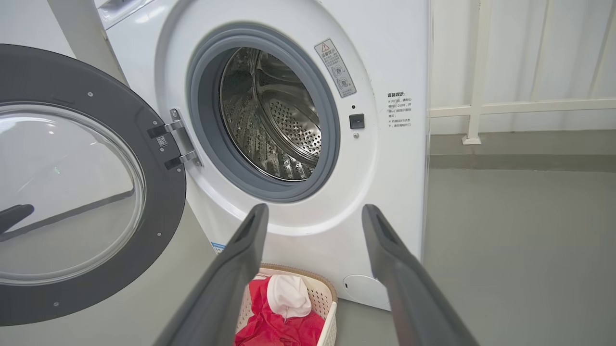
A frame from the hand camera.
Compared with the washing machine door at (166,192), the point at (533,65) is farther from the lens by 12.3 inches.
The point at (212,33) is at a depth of 15.0 inches.
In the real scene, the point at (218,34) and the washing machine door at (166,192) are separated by 13.3 inches, point to point.
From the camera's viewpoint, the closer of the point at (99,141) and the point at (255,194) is the point at (99,141).
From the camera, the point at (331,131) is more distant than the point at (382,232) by 11.7 inches.
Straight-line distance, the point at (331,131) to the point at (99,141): 16.0 inches.
